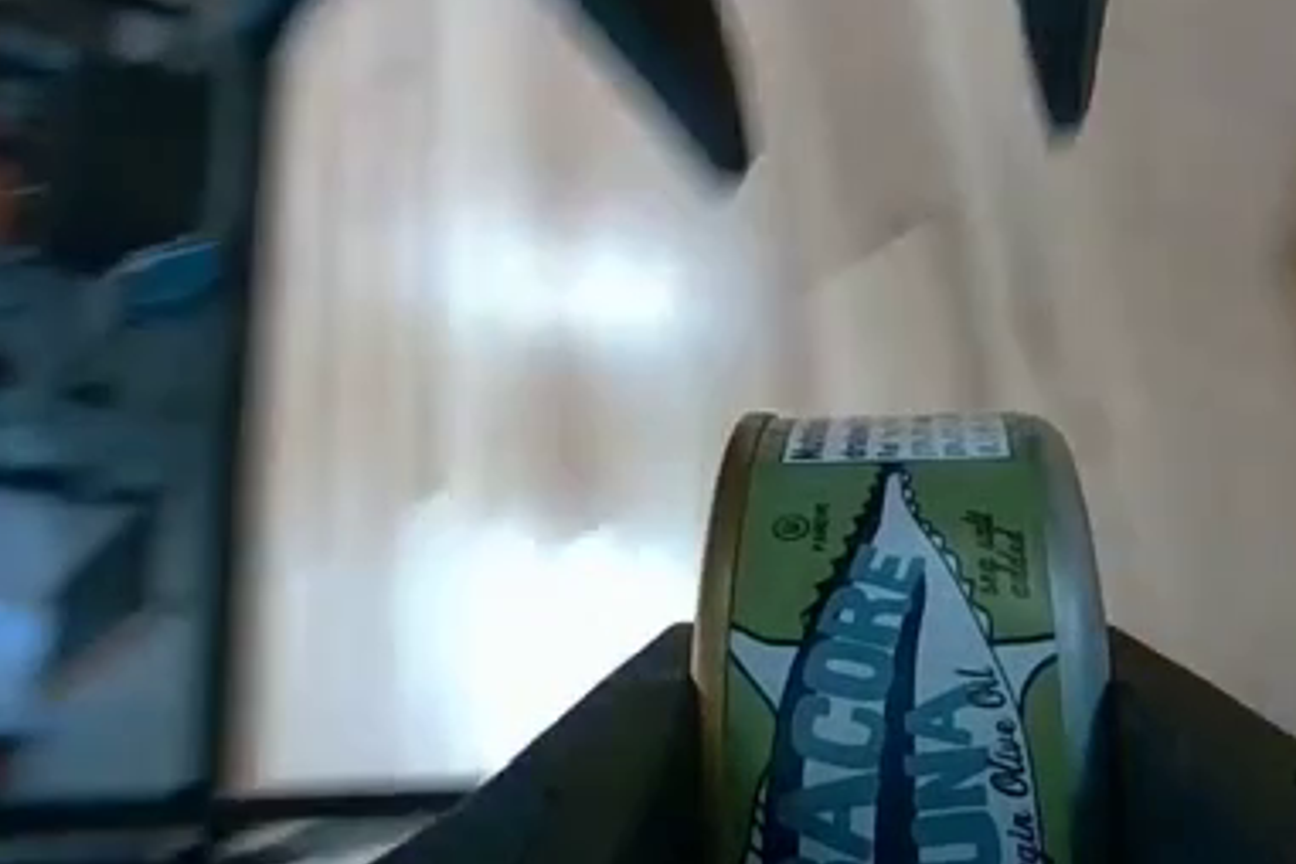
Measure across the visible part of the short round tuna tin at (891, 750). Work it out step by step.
Physical size ≈ 2.9 cm
Edge pixels: (705, 750), (1090, 750)
Apparent size = 1090 - 705 = 385 px
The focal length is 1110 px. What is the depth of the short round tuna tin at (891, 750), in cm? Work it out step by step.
Depth = focal length * physical size / apparent size = 1110 * 2.9 / 385 = 8.4 cm
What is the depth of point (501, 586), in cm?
34.0
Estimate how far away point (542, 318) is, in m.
0.351
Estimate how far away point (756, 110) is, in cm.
28.9
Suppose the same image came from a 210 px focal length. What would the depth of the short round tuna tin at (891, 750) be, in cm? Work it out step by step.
Depth = focal length * physical size / apparent size = 210 * 2.9 / 385 = 1.6 cm
